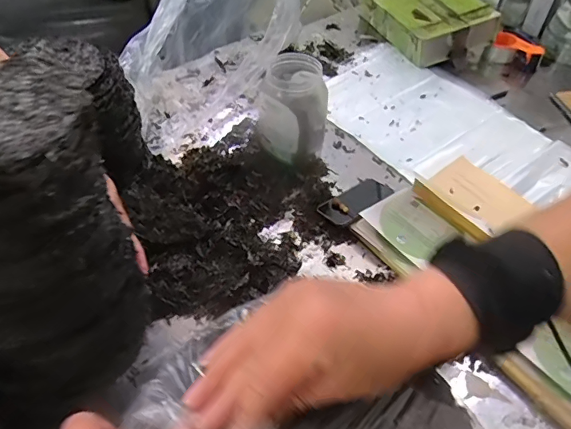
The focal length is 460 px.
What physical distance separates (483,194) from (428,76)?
0.445 metres

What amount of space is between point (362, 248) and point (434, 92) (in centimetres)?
55.9

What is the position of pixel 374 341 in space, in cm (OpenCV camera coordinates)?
(4.6, 6.6, 23.7)

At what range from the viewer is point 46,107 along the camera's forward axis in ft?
1.374

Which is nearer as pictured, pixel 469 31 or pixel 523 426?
pixel 523 426

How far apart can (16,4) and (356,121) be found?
135.2 cm

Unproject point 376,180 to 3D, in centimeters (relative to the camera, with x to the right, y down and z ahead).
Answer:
(19.6, -7.3, 98.2)

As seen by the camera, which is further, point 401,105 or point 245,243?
point 401,105

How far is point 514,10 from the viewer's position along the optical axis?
1427 mm

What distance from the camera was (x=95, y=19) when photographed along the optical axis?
185.1 centimetres

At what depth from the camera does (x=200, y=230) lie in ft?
2.721

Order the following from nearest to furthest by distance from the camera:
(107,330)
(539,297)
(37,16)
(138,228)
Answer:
(539,297) → (107,330) → (138,228) → (37,16)

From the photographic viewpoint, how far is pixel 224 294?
0.766m

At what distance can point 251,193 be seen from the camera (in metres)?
0.930

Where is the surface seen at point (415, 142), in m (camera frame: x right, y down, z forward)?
(0.309, -0.171, 1.084)

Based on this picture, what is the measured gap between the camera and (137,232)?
79.9 centimetres

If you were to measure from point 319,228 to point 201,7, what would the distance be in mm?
793

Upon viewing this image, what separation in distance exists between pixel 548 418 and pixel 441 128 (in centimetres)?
71.5

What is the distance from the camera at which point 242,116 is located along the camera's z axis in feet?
3.720

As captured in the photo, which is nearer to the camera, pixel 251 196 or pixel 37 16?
pixel 251 196

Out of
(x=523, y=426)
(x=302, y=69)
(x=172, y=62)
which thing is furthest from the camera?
(x=172, y=62)

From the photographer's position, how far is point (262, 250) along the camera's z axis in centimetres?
84.4

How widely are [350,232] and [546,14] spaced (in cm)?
107.4
